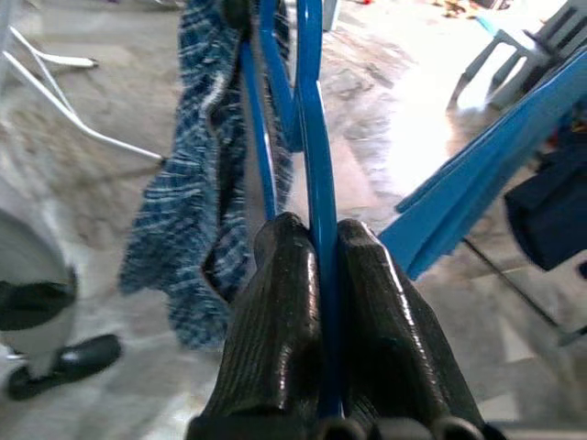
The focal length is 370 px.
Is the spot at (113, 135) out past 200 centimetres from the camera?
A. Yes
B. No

B.

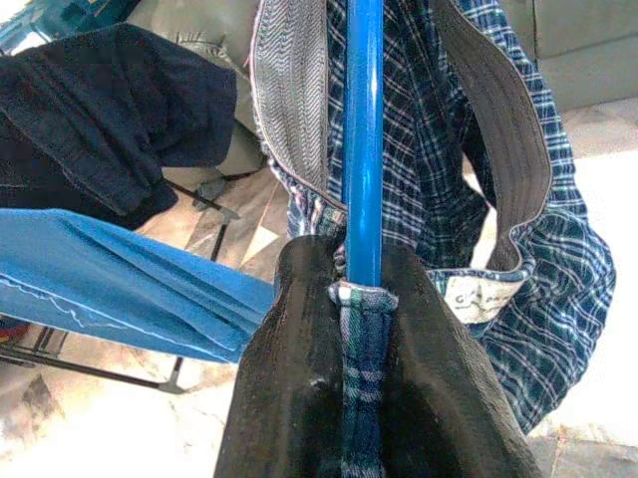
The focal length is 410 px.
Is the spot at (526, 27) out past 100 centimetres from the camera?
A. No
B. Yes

A.

